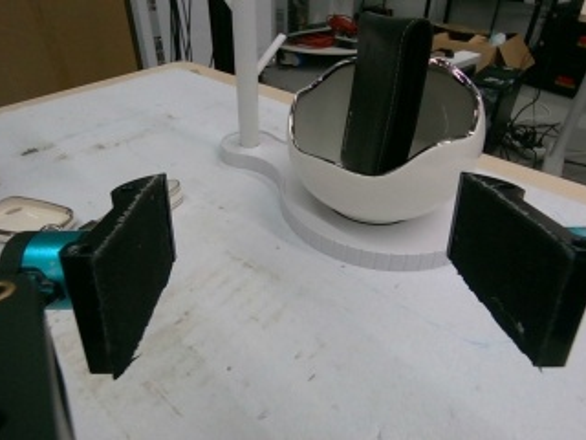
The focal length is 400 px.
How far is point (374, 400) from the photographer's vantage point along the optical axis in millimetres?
200

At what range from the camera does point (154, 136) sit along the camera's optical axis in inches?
17.27

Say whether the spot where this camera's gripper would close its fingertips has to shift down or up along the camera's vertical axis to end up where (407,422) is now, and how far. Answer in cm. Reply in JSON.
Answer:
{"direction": "down", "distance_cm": 9.1}

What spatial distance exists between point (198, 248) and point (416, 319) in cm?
15.6

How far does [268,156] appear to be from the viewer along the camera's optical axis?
1.229 ft

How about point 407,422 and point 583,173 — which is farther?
point 583,173

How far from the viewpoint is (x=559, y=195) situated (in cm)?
34.9

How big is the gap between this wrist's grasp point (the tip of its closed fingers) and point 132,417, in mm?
145

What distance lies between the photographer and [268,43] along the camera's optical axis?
2.313m

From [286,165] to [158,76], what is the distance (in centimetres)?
36.5

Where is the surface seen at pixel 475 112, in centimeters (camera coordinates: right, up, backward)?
(11.3, 6.7, -25.0)

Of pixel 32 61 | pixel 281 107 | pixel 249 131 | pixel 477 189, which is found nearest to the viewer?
pixel 477 189

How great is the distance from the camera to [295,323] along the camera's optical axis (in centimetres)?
23.8

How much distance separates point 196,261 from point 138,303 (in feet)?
0.640

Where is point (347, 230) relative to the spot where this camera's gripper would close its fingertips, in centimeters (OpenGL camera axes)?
(3.3, -0.1, -17.6)

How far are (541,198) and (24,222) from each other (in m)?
0.416

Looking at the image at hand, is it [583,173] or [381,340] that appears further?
[583,173]

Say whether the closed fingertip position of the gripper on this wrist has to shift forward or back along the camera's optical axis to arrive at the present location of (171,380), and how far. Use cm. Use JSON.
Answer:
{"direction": "forward", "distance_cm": 9.4}

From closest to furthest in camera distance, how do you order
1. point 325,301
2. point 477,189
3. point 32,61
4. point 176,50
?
point 477,189
point 325,301
point 176,50
point 32,61

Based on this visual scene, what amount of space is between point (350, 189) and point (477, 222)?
149 millimetres

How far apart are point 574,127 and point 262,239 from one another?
1.671m

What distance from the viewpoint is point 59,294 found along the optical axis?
76 millimetres

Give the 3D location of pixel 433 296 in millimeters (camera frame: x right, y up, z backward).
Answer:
(89, -48, -256)

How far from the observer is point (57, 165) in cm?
38.5

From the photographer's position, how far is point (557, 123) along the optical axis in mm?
1983

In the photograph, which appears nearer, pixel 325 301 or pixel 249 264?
pixel 325 301

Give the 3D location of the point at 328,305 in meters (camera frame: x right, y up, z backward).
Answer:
(0.022, -0.053, -0.249)
